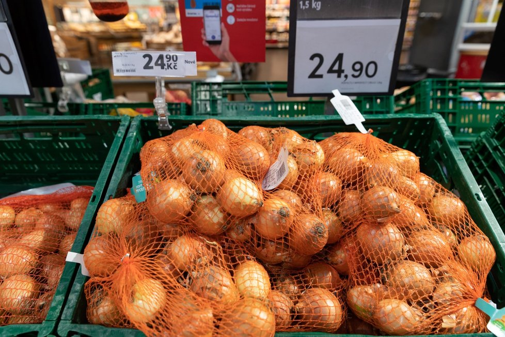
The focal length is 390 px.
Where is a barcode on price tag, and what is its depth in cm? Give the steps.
Location: (277, 171)
Edge pixels: (267, 190), (287, 149)
Size in pixels = sqrt((287 - 267)**2 + (190 - 149)**2) = 46 px
Physical size ~ 5.6 cm
Depth = focal length * physical size / size in pixels = 390 * 5.6 / 46 = 47.5 cm
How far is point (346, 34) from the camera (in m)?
0.604
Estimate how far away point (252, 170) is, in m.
0.496
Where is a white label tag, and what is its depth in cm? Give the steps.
Location: (154, 64)
Edge pixels: (112, 63), (195, 64)
Size in pixels = sqrt((195 - 112)**2 + (64 - 63)**2) = 83 px
Physical size ~ 12.1 cm
Depth = focal length * physical size / size in pixels = 390 * 12.1 / 83 = 56.9 cm
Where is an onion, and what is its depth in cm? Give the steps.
Location: (320, 309)
Edge pixels: (299, 296), (342, 322)
Size in pixels = sqrt((342 - 299)**2 + (322 - 296)**2) = 50 px
Physical size ~ 5.6 cm
Depth = focal length * physical size / size in pixels = 390 * 5.6 / 50 = 43.7 cm
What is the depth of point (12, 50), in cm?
61.4
